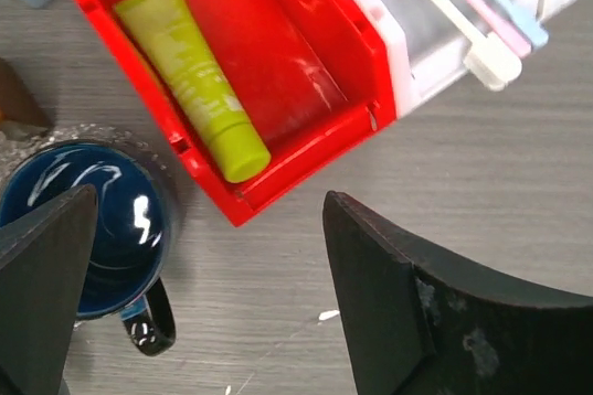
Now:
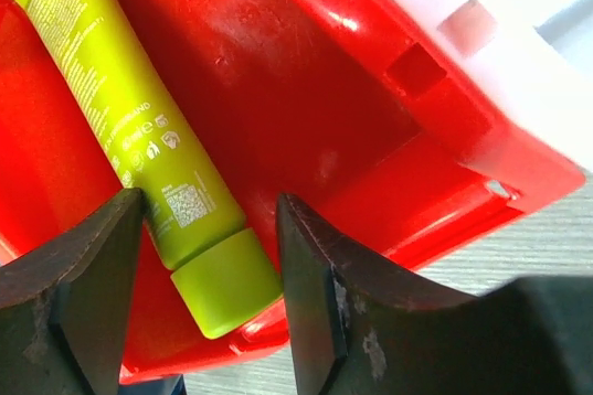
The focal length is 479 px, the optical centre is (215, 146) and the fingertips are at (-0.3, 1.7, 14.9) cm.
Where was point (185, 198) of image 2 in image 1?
[232, 101]
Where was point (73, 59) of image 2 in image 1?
[168, 36]
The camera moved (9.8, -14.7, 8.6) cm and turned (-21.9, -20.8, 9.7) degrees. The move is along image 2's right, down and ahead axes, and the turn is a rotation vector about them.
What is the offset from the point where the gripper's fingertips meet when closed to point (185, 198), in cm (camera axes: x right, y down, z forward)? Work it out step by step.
Match in image 1: (232, 101)
Lens distortion: small
Corrected for the turn = (232, 101) rotated by (21.9, 20.8, -9.7) degrees = (405, -136)
Parallax in y = -136 - 198 = -334 px
Pixels from centre = -136 - 146 = -282 px
Depth = (focal length × move down - pixels from centre × move ahead) / parallax = (479 × (-14.7) - (-282) × 8.6) / (-334) = (-7041.3 - (-2425.2)) / (-334) = -4616.1 / (-334) = 13.8 cm
Right of the camera = (x - centre x) × depth / focal length = (185 - 215) × 13.8 / 479 = -0.9 cm
Down from the camera = (y - centre y) × depth / focal length = (198 - 146) × 13.8 / 479 = 1.5 cm
From the fingertips = (right, down, depth) - fingertips = (-0.9, 1.5, 13.8) - (-0.3, 1.7, 14.9) = (-0.6, -0.2, -1.1) cm
Between the fingers? yes
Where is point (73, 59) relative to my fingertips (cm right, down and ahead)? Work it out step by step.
Match in image 1: (168, 36)
Lens distortion: small
Corrected for the turn = (168, 36) rotated by (21.9, 20.8, -9.7) degrees = (314, -199)
Parallax in y = -199 - 59 = -258 px
Pixels from centre = -199 - 146 = -345 px
Depth = (focal length × move down - pixels from centre × move ahead) / parallax = (479 × (-14.7) - (-345) × 8.6) / (-258) = (-7041.3 - (-2967)) / (-258) = -4074.3 / (-258) = 15.8 cm
Right of the camera = (x - centre x) × depth / focal length = (73 - 215) × 15.8 / 479 = -4.7 cm
Down from the camera = (y - centre y) × depth / focal length = (59 - 146) × 15.8 / 479 = -2.9 cm
From the fingertips = (right, down, depth) - fingertips = (-4.7, -2.9, 15.8) - (-0.3, 1.7, 14.9) = (-4.4, -4.6, 0.9) cm
Between the fingers? no
